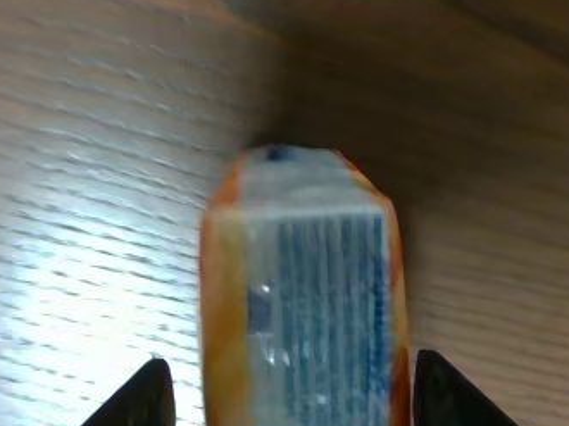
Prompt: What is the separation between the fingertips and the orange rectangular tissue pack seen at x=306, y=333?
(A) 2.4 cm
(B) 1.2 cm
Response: A

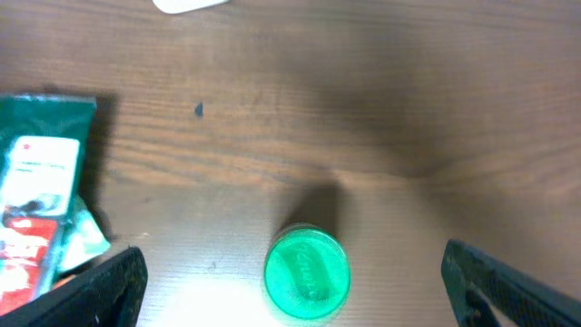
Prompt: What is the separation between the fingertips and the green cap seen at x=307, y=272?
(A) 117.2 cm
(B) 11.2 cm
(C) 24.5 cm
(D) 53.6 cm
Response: B

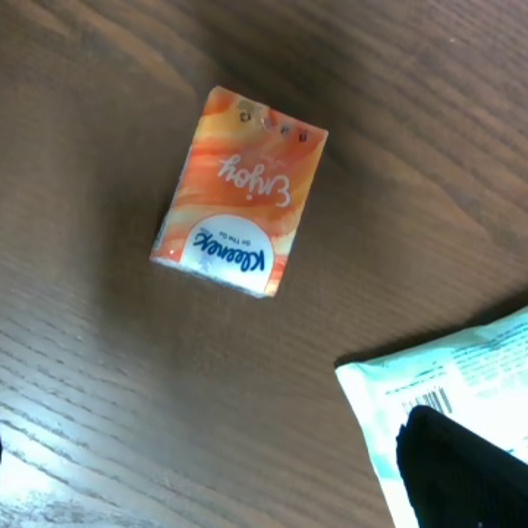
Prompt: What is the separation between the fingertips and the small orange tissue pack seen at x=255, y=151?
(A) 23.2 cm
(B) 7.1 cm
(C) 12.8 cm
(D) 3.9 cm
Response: C

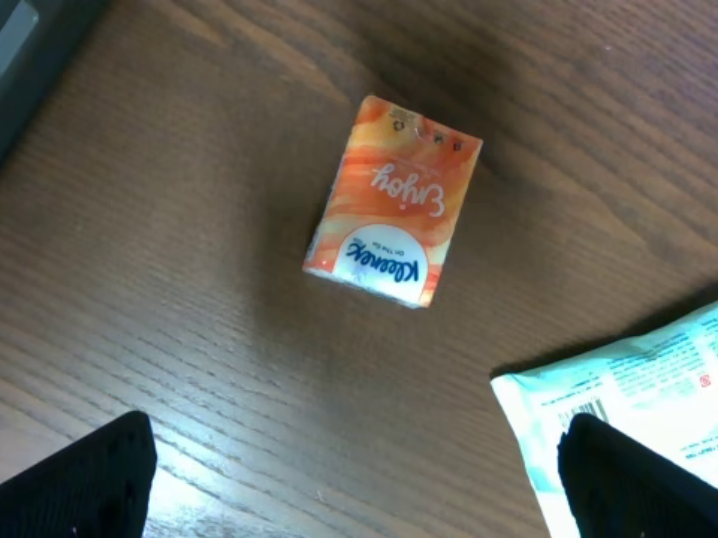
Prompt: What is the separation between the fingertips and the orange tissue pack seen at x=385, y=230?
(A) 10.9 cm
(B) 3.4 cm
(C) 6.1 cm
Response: A

